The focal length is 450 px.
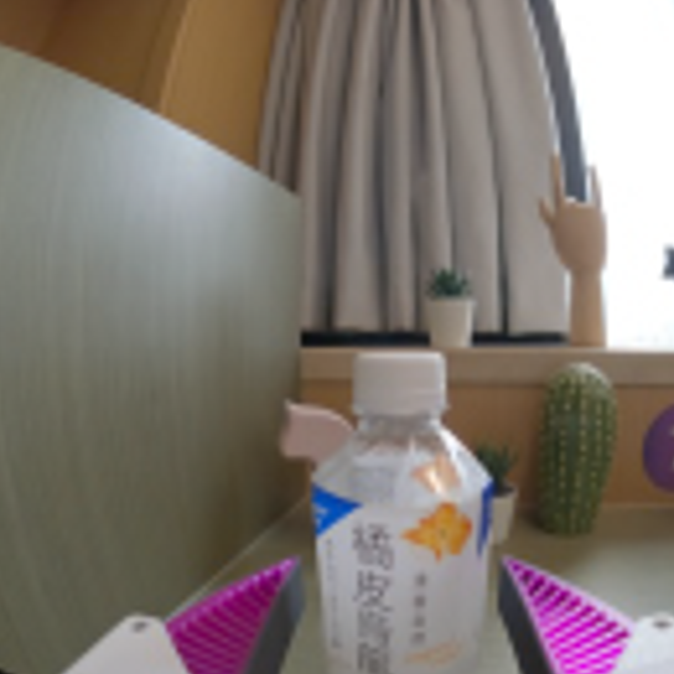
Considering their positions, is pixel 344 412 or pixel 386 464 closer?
pixel 386 464

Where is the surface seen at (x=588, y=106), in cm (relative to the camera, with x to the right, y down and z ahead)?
(66.7, -67.4, 100.3)

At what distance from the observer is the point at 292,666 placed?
0.829 feet

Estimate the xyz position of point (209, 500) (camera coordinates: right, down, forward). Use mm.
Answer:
(-121, 146, 388)

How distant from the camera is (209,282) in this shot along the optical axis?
40.3 cm

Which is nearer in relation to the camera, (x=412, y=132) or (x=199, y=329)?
(x=199, y=329)

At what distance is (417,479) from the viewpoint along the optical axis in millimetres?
130

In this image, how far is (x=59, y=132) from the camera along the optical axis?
216 millimetres

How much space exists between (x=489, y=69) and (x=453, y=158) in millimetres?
254

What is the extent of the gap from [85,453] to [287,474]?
1.085 ft

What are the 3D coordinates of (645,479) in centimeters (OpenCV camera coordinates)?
(38.0, 17.0, 44.8)

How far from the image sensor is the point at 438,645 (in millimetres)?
123

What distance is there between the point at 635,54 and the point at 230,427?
1.49 m

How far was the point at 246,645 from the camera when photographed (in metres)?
0.09

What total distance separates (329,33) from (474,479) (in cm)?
106.6

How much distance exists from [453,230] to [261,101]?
0.59 metres

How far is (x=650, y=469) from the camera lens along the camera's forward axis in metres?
0.45

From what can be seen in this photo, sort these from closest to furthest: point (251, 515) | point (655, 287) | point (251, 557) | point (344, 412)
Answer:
point (251, 557) → point (251, 515) → point (344, 412) → point (655, 287)

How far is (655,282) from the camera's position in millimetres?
969

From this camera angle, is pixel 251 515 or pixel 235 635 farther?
pixel 251 515

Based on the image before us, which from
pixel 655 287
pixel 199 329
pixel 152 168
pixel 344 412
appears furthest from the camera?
pixel 655 287

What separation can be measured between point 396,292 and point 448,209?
182 millimetres

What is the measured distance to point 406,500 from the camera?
0.13 metres
